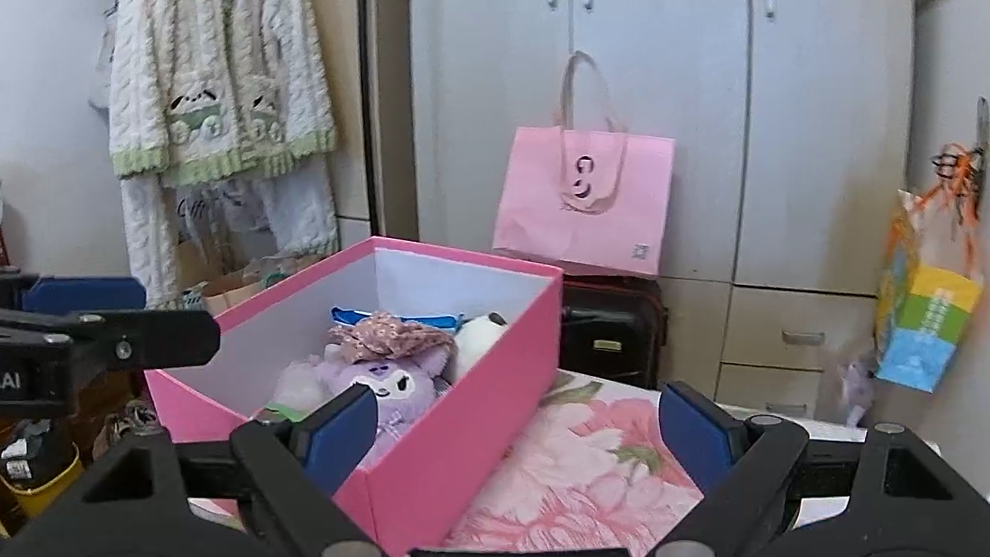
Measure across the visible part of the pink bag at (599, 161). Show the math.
Real size ≈ 31.0 cm
Edge pixels: (512, 146), (671, 175)
Size in the image = sqrt((671 - 512)^2 + (175 - 146)^2) = 162 px
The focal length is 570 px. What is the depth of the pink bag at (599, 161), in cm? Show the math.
Distance from the camera = focal length * real size / size in the image = 570 * 31.0 / 162 = 109.1 cm
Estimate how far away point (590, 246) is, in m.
1.012
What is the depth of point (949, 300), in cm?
58.1
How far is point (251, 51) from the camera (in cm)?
110.8
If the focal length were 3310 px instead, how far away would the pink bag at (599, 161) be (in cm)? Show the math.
Distance from the camera = focal length * real size / size in the image = 3310 * 31.0 / 162 = 633.4 cm
